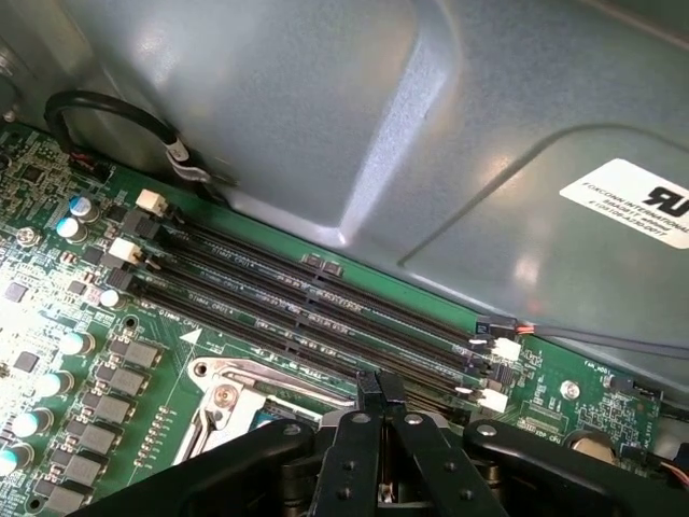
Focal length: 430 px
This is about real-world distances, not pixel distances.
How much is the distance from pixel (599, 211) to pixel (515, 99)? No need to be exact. 4 cm
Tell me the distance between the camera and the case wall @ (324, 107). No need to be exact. 10 cm
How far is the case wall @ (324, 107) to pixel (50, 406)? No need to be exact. 14 cm
